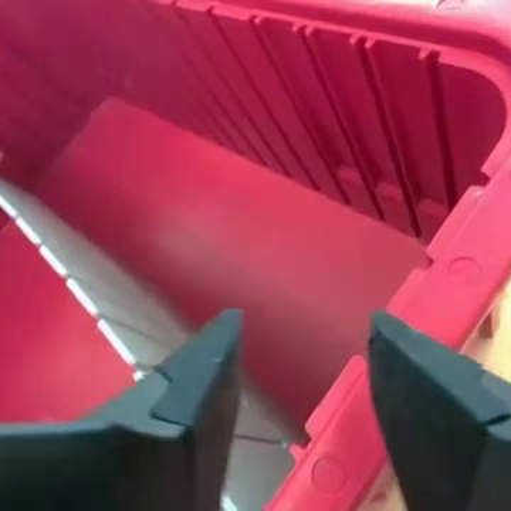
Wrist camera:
fingertip-to-bin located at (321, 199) distance	9.0 inches
